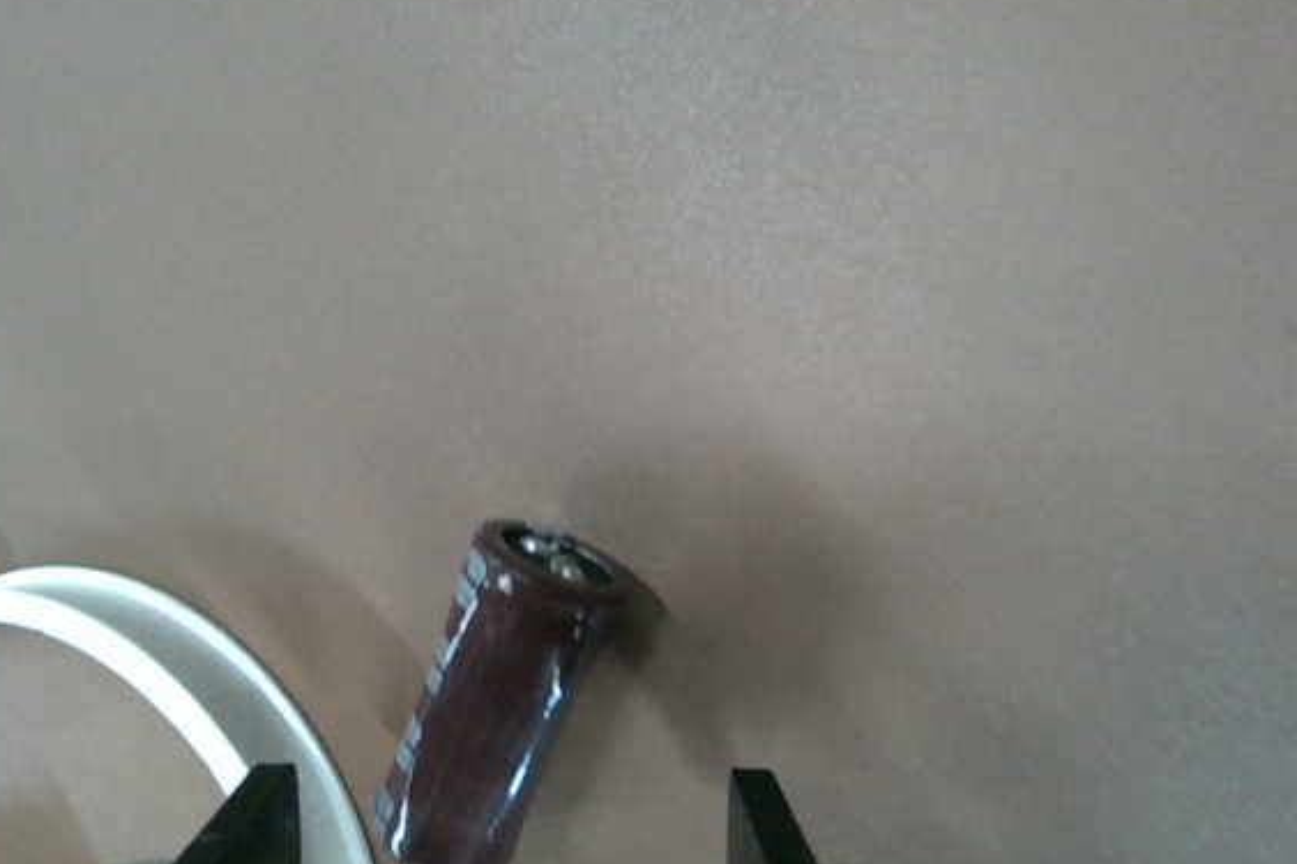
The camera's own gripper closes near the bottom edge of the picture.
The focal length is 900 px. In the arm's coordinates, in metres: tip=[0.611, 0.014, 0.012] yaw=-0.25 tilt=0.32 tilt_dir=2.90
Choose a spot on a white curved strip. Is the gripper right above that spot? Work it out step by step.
White curved strip: pixel (261, 713)
Spot straight below the gripper: (511, 829)
Error right in the picture ≈ -0.062 m
Error up in the picture ≈ 0.013 m
Picture right, in the arm's axes = (cos(yaw), sin(yaw)) = (cos(-0.25), sin(-0.25)) = (0.969, -0.247)
Picture up, in the arm's axes = (-sin(yaw), cos(yaw)) = (0.247, 0.969)
Move = error right * picture right + error up * picture up = -0.062 * (0.969, -0.247) + 0.013 * (0.247, 0.969) = (-0.057, 0.028) m
New position = tip + move = (0.611, 0.014) + (-0.057, 0.028) = (0.554, 0.042) m
Distance to move = sqrt((-0.057)^2 + 0.028^2) = 0.064 m
Lined up (within 0.02 m)? 0.064 >= 0.02, so no
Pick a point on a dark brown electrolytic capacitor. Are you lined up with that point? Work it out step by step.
Dark brown electrolytic capacitor: pixel (503, 701)
Spot straight below the gripper: (511, 829)
Error right in the picture ≈ 0.003 m
Error up in the picture ≈ 0.028 m
Picture right, in the arm's axes = (cos(yaw), sin(yaw)) = (cos(-0.25), sin(-0.25)) = (0.969, -0.247)
Picture up, in the arm's axes = (-sin(yaw), cos(yaw)) = (0.247, 0.969)
Move = error right * picture right + error up * picture up = 0.003 * (0.969, -0.247) + 0.028 * (0.247, 0.969) = (0.010, 0.026) m
New position = tip + move = (0.611, 0.014) + (0.010, 0.026) = (0.621, 0.040) m
Distance to move = sqrt(0.010^2 + 0.026^2) = 0.028 m
Lined up (within 0.02 m)? 0.028 >= 0.02, so no
